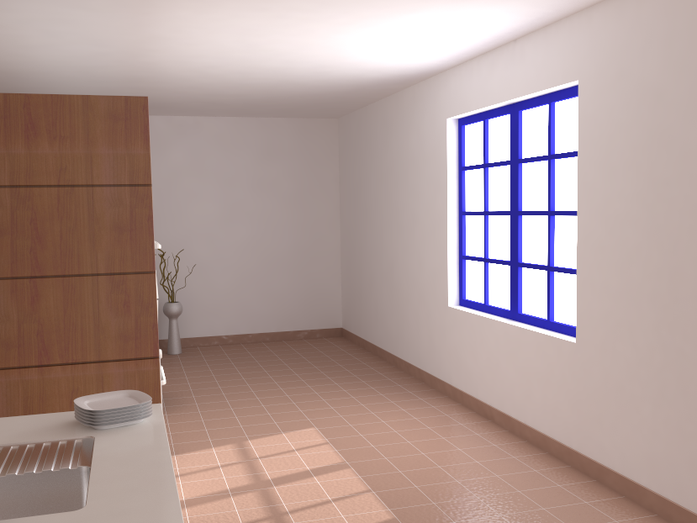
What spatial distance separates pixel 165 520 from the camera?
163 centimetres

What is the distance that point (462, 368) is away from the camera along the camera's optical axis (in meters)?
5.56

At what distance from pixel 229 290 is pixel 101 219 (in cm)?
494

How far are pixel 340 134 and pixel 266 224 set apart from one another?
1315 mm

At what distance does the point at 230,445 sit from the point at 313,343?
3561mm

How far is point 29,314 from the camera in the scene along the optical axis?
130 inches

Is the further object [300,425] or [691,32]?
[300,425]

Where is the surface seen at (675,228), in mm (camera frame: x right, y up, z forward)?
(1471, 149, 3355)

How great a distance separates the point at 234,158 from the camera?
820 cm

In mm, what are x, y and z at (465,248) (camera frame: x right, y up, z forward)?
(896, 99, 5722)

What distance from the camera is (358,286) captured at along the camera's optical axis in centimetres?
799

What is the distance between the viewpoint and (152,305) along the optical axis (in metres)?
3.46

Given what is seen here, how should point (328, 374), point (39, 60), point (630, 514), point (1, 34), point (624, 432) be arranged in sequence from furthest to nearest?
point (328, 374)
point (39, 60)
point (1, 34)
point (624, 432)
point (630, 514)

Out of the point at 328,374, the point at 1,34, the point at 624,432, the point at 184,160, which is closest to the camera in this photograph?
the point at 624,432

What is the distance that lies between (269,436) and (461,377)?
1.57 meters

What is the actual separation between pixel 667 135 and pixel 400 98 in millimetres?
3465

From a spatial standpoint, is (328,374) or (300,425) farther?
(328,374)

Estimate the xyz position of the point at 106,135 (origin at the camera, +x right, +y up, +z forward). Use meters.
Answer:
(-1.08, 0.56, 3.36)

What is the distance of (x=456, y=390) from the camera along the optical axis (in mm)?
5658

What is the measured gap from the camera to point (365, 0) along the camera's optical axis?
3.71 metres

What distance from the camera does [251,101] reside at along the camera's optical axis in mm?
7038

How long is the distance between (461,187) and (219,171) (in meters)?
3.38

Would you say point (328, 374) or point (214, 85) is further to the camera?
point (328, 374)
